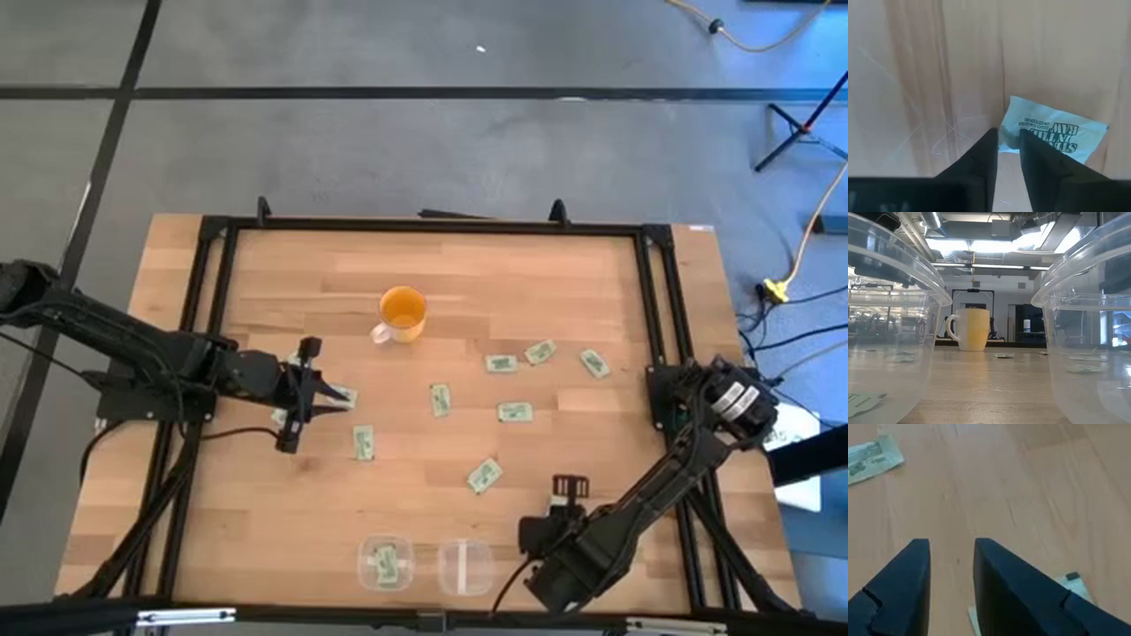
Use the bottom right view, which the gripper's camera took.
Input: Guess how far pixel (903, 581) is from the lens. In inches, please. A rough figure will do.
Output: 3 inches
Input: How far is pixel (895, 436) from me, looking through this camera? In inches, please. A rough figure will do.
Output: 12 inches
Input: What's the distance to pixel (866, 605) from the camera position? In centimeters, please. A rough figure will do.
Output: 7 centimeters
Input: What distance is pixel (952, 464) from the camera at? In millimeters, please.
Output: 285 millimeters
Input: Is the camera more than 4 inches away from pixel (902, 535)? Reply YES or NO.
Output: YES
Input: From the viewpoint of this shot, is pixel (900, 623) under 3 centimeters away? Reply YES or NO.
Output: NO
